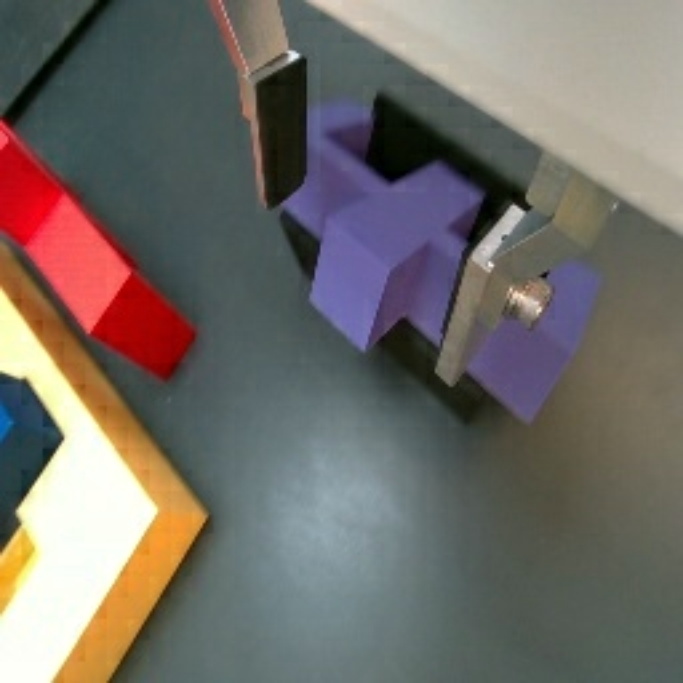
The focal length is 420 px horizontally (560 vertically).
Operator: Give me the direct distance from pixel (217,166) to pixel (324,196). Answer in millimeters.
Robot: Roughly 132 millimetres.
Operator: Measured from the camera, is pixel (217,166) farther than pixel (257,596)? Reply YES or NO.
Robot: YES
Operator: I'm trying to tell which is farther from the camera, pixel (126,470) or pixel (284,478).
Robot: Probably pixel (284,478).
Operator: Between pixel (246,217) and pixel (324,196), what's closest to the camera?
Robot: Pixel (324,196) is in front.
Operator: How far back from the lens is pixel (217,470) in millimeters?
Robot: Pixel (217,470) sits about 243 millimetres away.
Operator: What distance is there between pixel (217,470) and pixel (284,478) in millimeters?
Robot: Best guess: 41 millimetres.
